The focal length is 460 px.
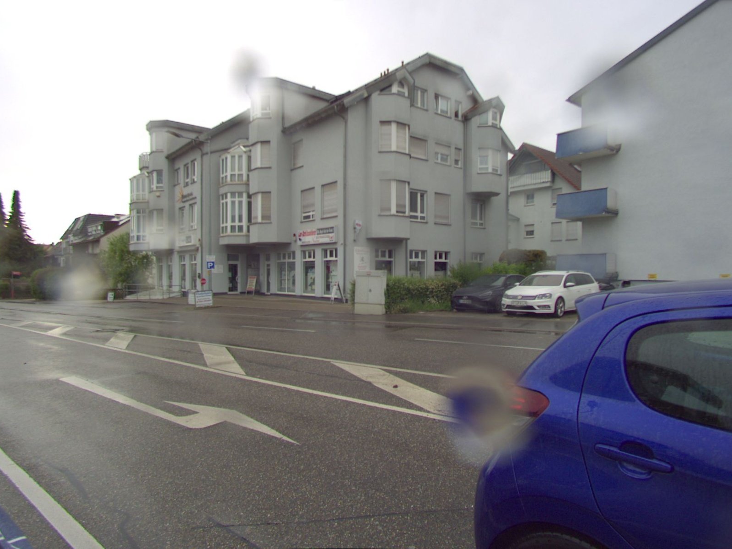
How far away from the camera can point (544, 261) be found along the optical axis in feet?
88.3

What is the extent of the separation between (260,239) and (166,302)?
721cm

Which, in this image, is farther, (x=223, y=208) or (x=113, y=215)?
(x=113, y=215)

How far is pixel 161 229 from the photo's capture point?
32085 millimetres

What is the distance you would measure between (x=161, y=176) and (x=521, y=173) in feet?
101

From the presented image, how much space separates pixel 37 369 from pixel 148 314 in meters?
13.4

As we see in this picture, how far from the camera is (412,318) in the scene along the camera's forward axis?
54.8ft

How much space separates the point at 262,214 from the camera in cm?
2542

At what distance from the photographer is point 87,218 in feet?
227

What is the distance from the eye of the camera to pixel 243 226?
2680cm

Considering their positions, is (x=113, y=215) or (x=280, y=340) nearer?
(x=280, y=340)

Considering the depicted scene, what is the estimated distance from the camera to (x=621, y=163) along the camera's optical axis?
65.6 feet

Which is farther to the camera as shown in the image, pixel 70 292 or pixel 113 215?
pixel 113 215

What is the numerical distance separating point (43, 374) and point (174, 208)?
89.5 feet

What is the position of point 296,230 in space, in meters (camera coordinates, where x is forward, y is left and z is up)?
(25.50, 3.92, 2.40)

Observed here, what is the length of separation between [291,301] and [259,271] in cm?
658

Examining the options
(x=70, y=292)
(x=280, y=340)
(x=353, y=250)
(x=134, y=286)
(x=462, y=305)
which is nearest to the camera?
(x=280, y=340)

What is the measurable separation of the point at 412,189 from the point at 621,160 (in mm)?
9638

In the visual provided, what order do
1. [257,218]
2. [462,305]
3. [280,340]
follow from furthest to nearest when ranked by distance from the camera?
[257,218] → [462,305] → [280,340]

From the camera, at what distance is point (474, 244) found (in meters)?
28.3

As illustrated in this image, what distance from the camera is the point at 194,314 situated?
19694 millimetres

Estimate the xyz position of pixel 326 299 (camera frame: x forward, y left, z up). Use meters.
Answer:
(23.29, 2.05, -1.24)

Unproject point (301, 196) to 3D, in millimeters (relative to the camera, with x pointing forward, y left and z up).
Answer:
(25226, 3584, 4213)
